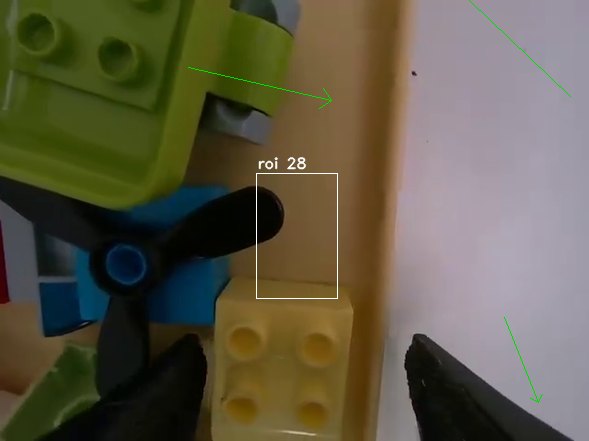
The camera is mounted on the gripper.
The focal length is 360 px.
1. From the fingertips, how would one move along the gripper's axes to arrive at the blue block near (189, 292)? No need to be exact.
3 centimeters to the left, then 2 centimeters up, then 0 centimeters back
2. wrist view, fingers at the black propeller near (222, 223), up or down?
up
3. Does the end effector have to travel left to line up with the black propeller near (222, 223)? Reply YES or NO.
YES
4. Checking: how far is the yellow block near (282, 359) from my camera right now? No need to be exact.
approximately 8 centimeters
